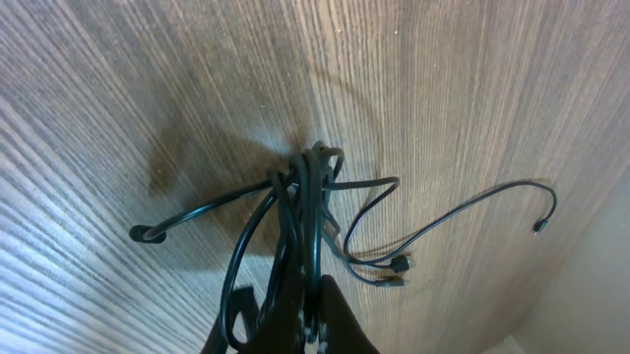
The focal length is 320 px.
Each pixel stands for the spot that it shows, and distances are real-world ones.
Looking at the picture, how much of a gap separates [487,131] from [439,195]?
65 millimetres

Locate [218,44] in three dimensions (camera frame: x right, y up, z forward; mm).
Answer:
(-42, 57, 136)

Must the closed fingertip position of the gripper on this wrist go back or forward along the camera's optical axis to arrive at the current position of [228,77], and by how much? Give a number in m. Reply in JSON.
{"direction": "forward", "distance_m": 0.052}

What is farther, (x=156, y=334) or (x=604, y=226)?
(x=604, y=226)

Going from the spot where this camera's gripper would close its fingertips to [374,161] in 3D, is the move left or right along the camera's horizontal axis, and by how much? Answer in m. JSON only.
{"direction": "right", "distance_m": 0.041}

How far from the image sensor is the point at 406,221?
282 millimetres

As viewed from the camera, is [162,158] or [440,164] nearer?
[162,158]

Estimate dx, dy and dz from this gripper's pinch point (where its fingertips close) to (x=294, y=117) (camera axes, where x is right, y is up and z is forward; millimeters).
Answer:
(-10, 66, 78)

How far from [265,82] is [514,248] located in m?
0.426

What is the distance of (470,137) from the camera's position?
24.2cm

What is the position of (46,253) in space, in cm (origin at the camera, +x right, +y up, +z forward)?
(-14.2, -4.0, 16.7)

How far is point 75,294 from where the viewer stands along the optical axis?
0.627 ft

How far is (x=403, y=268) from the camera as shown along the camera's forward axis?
0.334 metres

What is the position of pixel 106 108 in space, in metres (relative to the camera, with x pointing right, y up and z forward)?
(-0.089, 0.030, 0.135)

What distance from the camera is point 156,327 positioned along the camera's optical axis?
242mm

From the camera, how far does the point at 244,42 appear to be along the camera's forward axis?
0.140 metres

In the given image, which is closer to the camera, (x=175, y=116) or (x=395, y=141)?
(x=175, y=116)

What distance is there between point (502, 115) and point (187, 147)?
0.734 feet

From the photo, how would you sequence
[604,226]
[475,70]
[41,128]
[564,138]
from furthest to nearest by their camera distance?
[604,226], [564,138], [475,70], [41,128]

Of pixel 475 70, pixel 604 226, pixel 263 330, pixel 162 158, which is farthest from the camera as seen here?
pixel 604 226

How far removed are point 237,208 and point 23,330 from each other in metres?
0.150

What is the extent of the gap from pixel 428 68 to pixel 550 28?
93 mm

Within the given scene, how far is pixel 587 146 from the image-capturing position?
12.76 inches

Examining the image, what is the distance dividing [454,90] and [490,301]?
1.575 ft

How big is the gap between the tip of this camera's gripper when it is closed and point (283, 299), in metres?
0.023

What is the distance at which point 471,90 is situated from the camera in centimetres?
21.2

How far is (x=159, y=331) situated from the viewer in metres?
0.246
